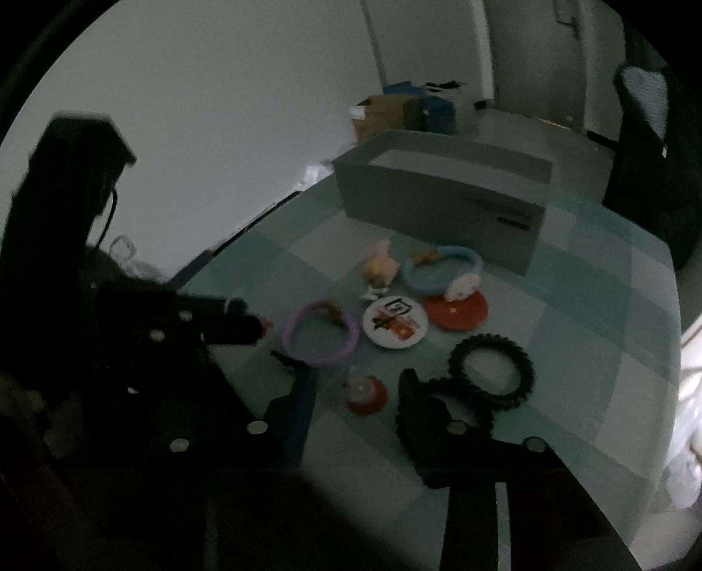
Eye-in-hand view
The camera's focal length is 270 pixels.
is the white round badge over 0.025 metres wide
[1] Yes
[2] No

1

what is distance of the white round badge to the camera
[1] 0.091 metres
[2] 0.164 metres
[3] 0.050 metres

2

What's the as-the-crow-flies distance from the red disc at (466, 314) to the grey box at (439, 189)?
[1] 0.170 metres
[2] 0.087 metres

2

